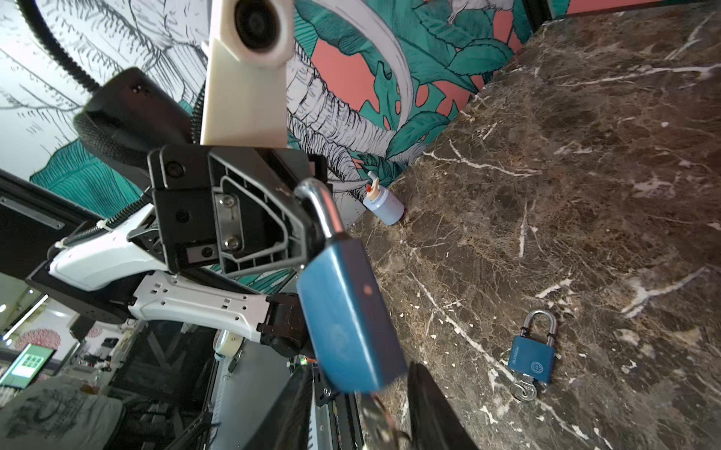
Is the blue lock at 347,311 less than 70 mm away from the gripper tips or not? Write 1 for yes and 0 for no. 1
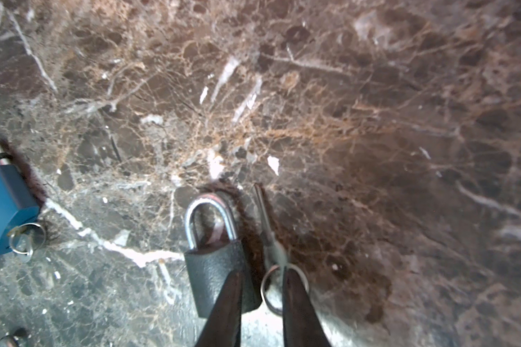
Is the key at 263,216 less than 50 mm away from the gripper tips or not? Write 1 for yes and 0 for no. 1
